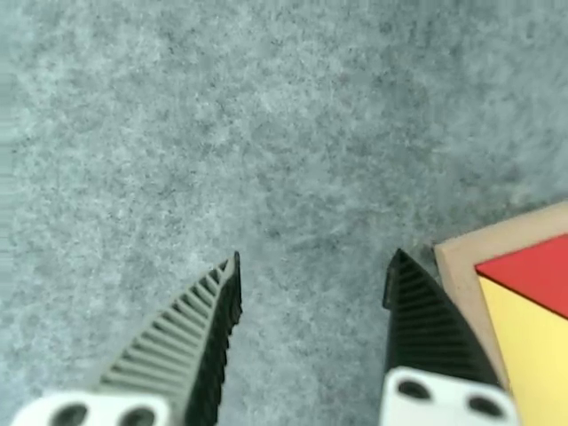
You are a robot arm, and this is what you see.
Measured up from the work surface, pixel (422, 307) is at 53 mm.
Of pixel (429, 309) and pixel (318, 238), pixel (318, 238) is lower.
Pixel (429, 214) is 0 mm above the work surface.
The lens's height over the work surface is 151 mm.
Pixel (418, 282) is 42 mm above the work surface.
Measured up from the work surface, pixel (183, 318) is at 57 mm.
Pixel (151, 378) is 74 mm above the work surface.
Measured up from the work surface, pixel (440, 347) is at 68 mm.
